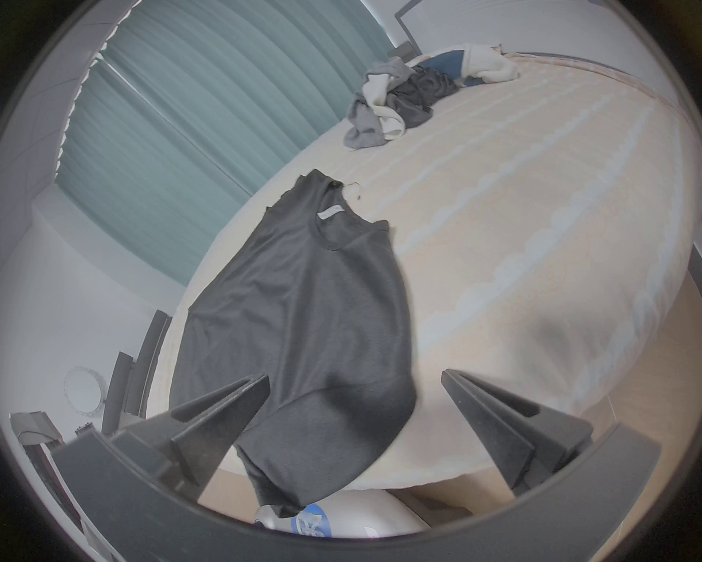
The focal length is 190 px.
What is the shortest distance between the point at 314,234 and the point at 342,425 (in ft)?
0.699

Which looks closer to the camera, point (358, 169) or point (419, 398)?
point (419, 398)

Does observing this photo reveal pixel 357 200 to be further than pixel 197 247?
No

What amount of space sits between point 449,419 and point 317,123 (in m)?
1.735

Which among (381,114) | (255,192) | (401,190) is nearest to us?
(401,190)

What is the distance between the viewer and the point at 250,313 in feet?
0.803

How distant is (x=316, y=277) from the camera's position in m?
0.195

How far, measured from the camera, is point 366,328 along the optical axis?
128mm

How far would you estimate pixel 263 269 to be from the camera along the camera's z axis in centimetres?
28.9

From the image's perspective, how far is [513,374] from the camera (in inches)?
2.75

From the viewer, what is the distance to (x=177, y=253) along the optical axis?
1.701 meters

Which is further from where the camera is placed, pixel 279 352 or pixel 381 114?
pixel 381 114

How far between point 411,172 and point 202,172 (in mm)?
1880

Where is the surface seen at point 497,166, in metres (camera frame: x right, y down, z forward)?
(0.144, -0.110, 0.138)

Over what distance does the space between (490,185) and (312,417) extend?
0.233 meters

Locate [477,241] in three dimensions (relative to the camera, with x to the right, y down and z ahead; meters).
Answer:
(0.090, -0.027, 0.118)

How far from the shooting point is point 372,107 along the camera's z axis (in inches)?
11.77

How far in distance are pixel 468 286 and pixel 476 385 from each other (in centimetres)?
6.2

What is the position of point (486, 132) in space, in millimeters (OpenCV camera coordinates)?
(177, -191, 173)

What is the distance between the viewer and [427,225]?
0.154 meters

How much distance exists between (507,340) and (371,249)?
0.392ft

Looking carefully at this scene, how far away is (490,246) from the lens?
11.0 centimetres

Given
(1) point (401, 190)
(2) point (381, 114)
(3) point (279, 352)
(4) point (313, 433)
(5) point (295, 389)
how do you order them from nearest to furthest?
(4) point (313, 433) → (5) point (295, 389) → (3) point (279, 352) → (1) point (401, 190) → (2) point (381, 114)
